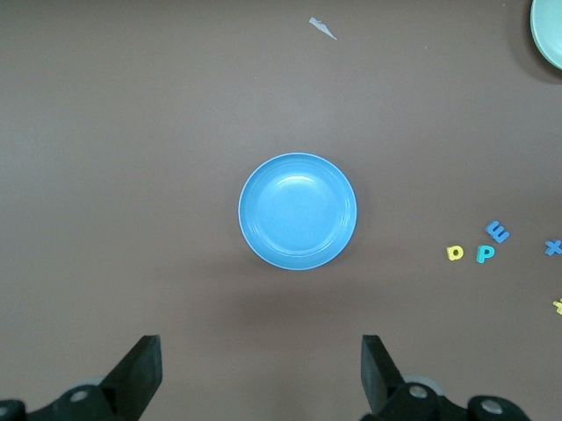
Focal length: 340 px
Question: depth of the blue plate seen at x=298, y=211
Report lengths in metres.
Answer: Estimated at 0.584 m.

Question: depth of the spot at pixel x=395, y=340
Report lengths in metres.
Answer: Estimated at 0.614 m.

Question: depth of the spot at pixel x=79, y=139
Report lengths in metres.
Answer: Estimated at 0.585 m.

